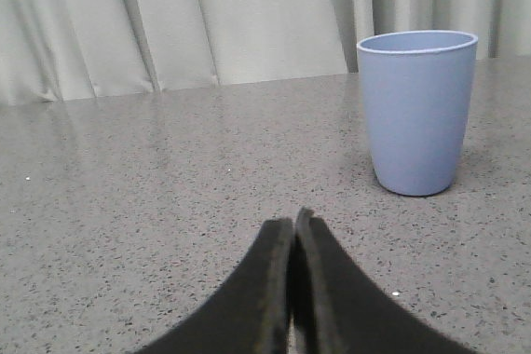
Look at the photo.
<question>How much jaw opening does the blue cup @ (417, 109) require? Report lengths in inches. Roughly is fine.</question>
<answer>3 in</answer>
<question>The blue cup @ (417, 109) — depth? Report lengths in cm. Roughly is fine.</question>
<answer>29 cm, roughly.</answer>
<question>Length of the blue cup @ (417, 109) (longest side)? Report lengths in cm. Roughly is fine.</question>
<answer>That's around 12 cm.</answer>
